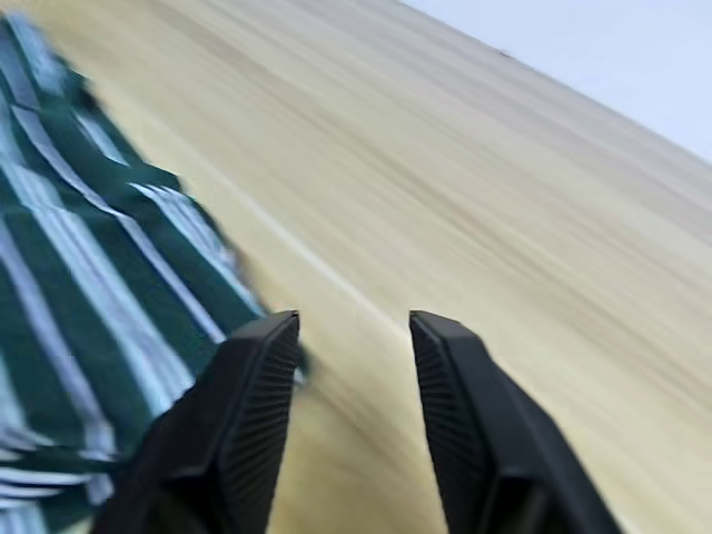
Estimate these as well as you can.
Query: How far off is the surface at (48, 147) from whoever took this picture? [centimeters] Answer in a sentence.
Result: In this image, the depth of the surface at (48, 147) is roughly 17.2 cm.
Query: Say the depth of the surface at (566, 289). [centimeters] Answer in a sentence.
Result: From where the picture was taken, the surface at (566, 289) is about 20.7 cm away.
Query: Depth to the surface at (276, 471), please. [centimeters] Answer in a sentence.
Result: Measured from the camera, the surface at (276, 471) is 7.5 cm away.
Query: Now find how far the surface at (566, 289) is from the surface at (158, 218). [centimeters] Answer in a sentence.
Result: A straight line from the surface at (158, 218) to the surface at (566, 289) would be 22.9 cm long.
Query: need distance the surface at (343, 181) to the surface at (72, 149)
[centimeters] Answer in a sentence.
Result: The straight-line distance between the surface at (343, 181) and the surface at (72, 149) is 14.7 cm.
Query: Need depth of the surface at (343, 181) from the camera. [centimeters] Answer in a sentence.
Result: The surface at (343, 181) sits 22.3 cm from the camera.
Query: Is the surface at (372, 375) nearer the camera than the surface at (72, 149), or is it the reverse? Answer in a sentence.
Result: The nearer to the camera, of the surface at (372, 375) and the surface at (72, 149), is the surface at (372, 375).
